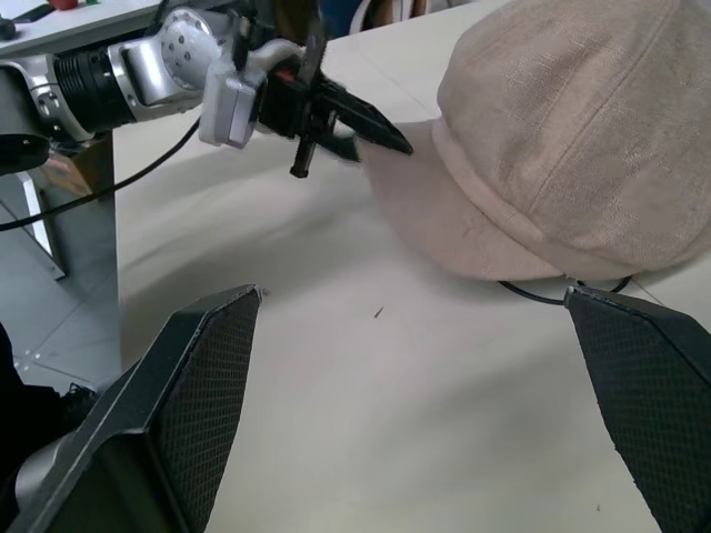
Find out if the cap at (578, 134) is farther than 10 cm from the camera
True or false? true
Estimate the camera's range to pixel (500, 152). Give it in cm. 25.9 cm
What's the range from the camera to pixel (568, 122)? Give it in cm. 23.0 cm
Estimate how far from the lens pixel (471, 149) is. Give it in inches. 11.1 in
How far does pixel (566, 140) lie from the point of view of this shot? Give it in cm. 23.1 cm
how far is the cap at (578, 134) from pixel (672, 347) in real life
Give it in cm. 19.2 cm
